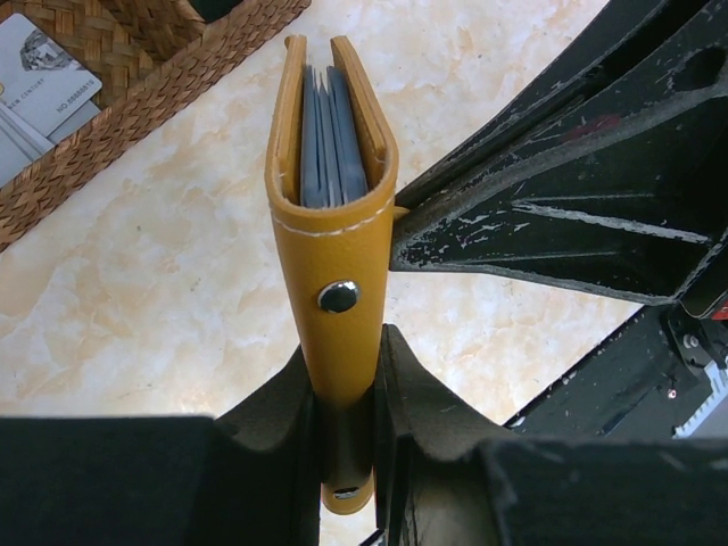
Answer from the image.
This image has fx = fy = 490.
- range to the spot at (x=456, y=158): 13 cm
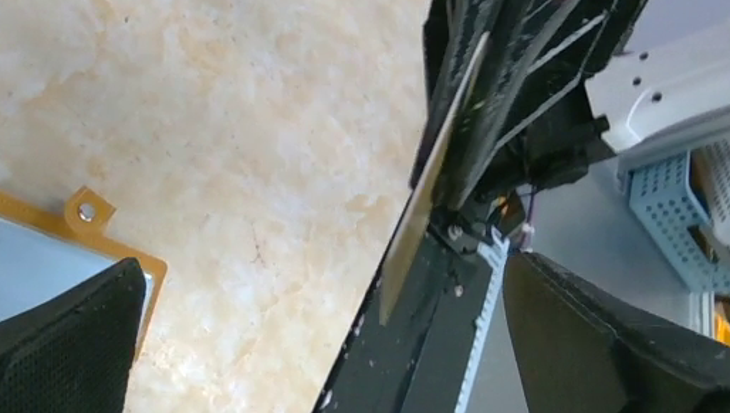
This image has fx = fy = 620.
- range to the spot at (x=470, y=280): 57 cm
